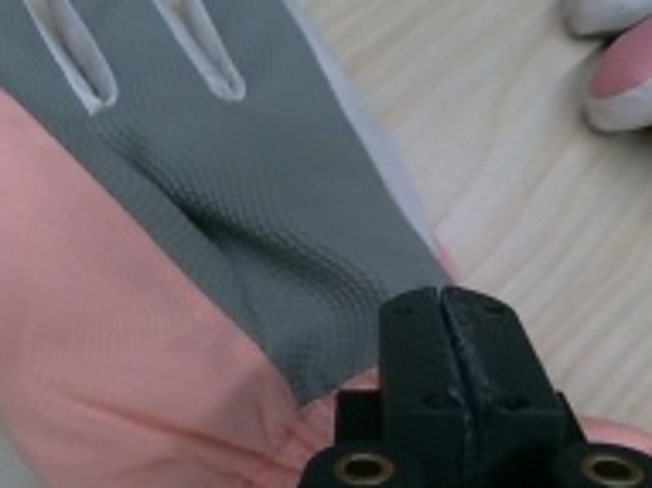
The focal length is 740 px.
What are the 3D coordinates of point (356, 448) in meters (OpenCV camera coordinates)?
(0.003, 0.021, 0.074)

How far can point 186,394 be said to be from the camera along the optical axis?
0.103 m

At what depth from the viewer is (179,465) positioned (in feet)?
0.335

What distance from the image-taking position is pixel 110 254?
11.6cm

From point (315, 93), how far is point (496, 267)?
0.197 feet

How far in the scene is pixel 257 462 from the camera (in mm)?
106

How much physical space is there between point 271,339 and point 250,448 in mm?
21

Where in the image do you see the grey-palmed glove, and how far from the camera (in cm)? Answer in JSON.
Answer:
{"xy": [168, 220], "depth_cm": 12.7}

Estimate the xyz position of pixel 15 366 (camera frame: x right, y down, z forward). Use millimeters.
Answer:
(-43, 17, 104)

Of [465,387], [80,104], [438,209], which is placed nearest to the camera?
[465,387]

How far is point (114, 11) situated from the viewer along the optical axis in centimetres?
17.7

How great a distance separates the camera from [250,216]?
13.4 cm

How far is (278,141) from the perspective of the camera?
15.7 centimetres

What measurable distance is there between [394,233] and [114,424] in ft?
0.206

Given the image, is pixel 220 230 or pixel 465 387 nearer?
pixel 465 387

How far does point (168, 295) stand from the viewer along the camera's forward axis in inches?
4.41

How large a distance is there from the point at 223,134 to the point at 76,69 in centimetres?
4.1

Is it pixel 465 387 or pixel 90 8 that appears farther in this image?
pixel 90 8
